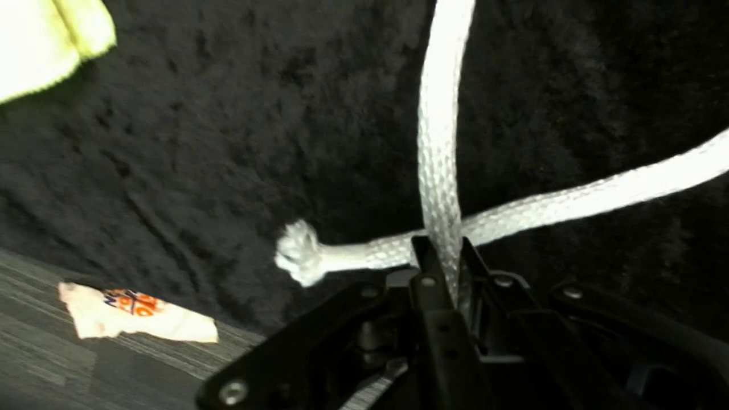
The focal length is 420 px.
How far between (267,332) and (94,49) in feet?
0.536

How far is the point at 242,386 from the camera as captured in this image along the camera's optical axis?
3.33 inches

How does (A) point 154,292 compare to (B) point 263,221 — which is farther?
(A) point 154,292

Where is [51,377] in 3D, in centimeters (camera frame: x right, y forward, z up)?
(-108.3, 144.0, -58.6)

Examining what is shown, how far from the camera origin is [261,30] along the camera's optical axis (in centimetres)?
18.7

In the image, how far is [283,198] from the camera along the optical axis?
207mm

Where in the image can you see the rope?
[441,143]

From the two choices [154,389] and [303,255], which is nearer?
[303,255]

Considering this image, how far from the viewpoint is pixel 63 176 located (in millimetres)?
217

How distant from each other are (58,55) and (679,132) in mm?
277

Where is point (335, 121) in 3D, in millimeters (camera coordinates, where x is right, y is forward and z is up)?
(-14, 194, 40)

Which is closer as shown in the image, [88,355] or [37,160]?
[37,160]

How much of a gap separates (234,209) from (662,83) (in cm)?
20.0

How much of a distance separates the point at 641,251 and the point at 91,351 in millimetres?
1672

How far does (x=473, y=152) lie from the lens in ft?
0.621

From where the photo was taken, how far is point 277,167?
203mm

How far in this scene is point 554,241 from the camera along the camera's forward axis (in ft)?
0.636

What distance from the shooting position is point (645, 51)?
171 millimetres
